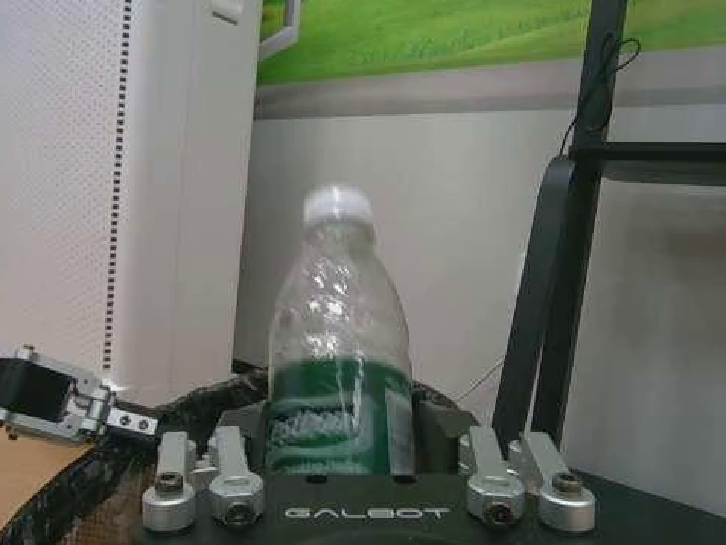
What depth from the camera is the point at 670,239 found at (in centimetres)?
96.4

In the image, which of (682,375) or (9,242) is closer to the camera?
(682,375)

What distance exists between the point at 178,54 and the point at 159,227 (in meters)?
0.297

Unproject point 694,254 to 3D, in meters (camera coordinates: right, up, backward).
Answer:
(0.505, 0.026, -0.945)

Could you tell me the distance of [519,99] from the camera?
43.24 inches

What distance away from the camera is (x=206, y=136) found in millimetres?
1069

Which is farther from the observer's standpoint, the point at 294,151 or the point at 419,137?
the point at 294,151

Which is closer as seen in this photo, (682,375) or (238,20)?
(682,375)

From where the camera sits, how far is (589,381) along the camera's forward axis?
3.409ft

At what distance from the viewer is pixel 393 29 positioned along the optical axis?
1.250 meters

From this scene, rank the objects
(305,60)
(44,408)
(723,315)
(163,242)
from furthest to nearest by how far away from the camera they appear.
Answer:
(305,60) → (163,242) → (723,315) → (44,408)

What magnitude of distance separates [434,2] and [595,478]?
3.026 feet

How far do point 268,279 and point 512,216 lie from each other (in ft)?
2.104

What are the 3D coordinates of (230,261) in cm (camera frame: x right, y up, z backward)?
(-26.2, 2.3, -116.3)

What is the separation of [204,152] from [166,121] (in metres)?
0.100

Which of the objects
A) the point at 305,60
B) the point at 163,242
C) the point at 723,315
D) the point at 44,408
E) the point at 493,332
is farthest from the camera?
the point at 305,60

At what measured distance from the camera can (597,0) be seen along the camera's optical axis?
0.885 meters

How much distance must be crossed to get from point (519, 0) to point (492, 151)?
267mm

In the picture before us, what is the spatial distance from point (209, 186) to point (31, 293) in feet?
1.414

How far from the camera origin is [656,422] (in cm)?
98.1

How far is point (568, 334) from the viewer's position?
92.0 cm

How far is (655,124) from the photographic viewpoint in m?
0.974

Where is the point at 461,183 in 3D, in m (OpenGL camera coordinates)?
(0.189, 0.171, -1.170)
